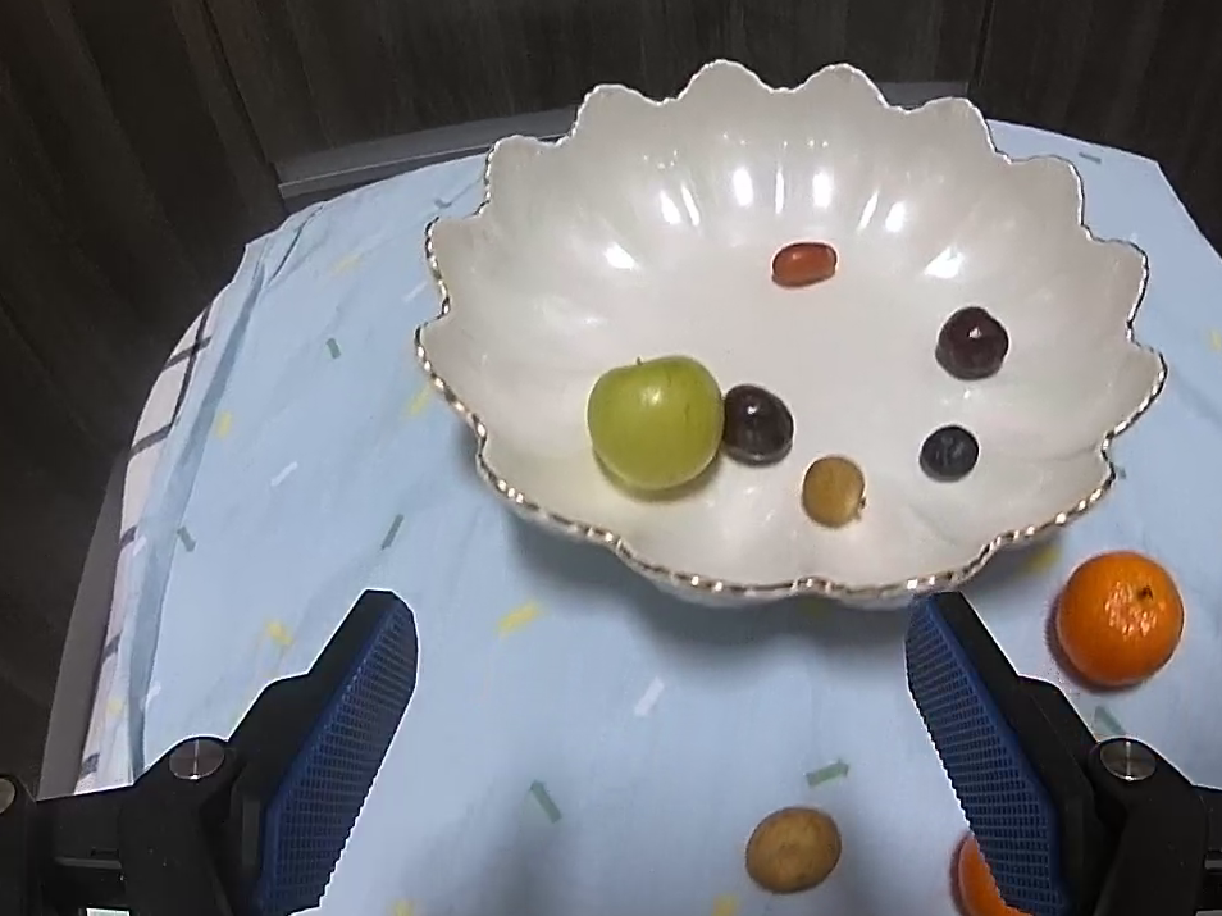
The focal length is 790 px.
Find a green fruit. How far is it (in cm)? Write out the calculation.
Position in the image: (652, 418)
Endpoints: (591, 441), (723, 409)
Size in the image = √((723 - 591)² + (441 - 409)²) = 136 px
True size ≈ 4.7 cm
Depth = focal length × true size / size in the image = 790 × 4.7 / 136 = 27.3 cm
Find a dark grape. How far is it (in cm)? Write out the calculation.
Position in the image: (758, 429)
Endpoints: (756, 464), (760, 387)
Size in the image = √((760 - 756)² + (464 - 387)²) = 77 px
True size ≈ 2.9 cm
Depth = focal length × true size / size in the image = 790 × 2.9 / 77 = 29.8 cm
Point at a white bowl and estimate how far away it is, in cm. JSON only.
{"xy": [630, 238], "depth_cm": 36.5}
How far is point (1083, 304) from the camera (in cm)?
29.1
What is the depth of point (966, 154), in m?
0.34
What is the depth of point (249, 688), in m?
0.24
